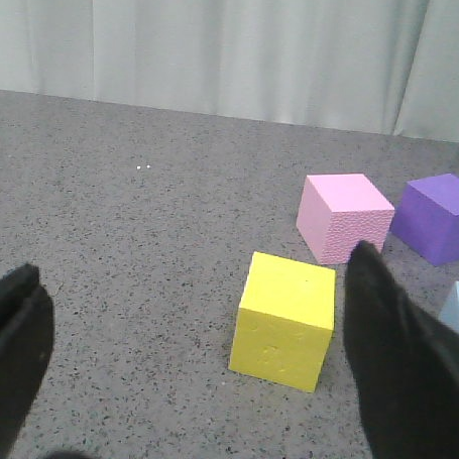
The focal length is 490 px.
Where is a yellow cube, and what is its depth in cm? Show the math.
Position in the image: (285, 310)
Edge pixels: (270, 381), (299, 262)
Size in pixels = √((299 − 270)² + (381 − 262)²) = 122 px
Real size ≈ 8.3 cm
Distance from the camera = focal length × real size / size in pixels = 490 × 8.3 / 122 = 33.3 cm
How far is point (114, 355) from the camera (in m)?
0.350
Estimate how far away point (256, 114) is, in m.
0.730
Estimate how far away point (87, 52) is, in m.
0.705
